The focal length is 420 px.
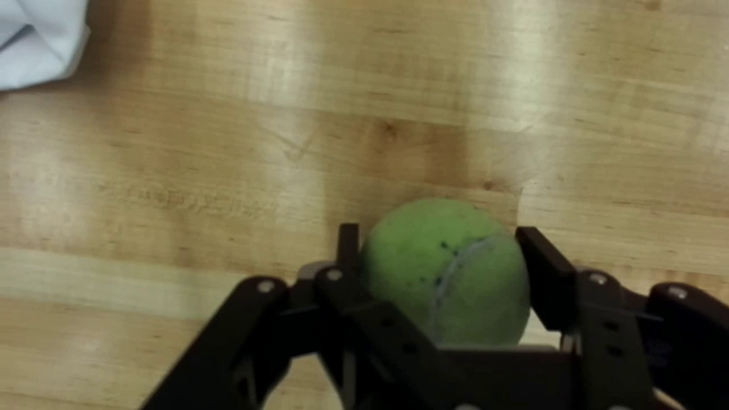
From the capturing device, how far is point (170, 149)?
18.4 cm

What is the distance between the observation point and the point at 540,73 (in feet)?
0.566

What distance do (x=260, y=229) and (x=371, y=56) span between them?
0.091m

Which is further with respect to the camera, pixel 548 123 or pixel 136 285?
pixel 136 285

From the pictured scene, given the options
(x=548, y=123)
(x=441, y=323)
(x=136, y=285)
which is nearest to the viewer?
(x=441, y=323)

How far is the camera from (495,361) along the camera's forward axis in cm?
9.0

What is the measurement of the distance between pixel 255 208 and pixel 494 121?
0.112 metres

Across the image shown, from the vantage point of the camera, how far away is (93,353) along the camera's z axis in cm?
21.0

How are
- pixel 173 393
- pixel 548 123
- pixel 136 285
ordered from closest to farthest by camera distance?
pixel 173 393, pixel 548 123, pixel 136 285

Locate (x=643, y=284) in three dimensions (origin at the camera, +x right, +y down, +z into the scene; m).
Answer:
(0.128, 0.037, 0.193)

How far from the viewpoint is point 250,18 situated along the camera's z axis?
0.170 metres

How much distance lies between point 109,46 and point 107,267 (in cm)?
10.0

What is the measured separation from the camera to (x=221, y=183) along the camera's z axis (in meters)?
0.187

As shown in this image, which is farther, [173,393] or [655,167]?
[655,167]

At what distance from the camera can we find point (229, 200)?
0.189 meters

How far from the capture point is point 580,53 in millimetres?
170

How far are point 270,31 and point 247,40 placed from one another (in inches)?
0.40

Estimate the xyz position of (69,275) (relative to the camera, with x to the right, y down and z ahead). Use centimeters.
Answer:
(-14.1, 3.4, 20.0)

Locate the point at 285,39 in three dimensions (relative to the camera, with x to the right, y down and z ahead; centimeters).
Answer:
(-3.3, -6.8, 17.2)

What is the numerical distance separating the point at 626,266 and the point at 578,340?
124 mm

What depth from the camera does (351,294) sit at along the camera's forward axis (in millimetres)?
111

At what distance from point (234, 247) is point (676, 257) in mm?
201

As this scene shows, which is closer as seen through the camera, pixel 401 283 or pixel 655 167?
pixel 401 283
